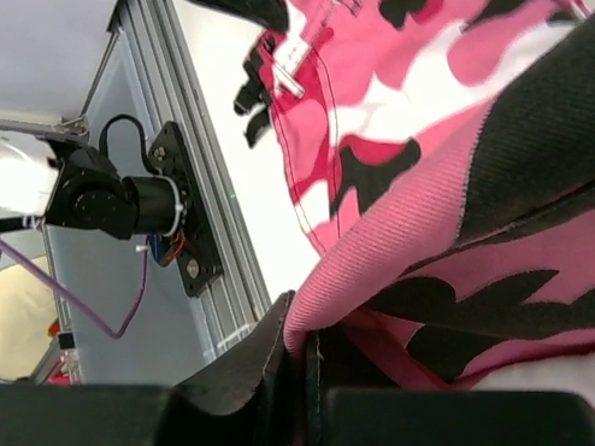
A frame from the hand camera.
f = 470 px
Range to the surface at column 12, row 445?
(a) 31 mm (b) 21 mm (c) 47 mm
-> (a)
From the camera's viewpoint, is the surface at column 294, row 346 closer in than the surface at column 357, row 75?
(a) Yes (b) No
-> (a)
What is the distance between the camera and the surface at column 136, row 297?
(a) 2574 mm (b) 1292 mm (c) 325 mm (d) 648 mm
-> (d)
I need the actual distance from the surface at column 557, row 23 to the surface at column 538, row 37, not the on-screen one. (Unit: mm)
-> 9 mm
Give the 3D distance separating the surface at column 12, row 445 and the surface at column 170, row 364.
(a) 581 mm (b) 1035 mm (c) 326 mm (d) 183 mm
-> (a)
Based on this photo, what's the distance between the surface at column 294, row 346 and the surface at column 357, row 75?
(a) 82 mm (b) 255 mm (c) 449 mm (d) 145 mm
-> (b)
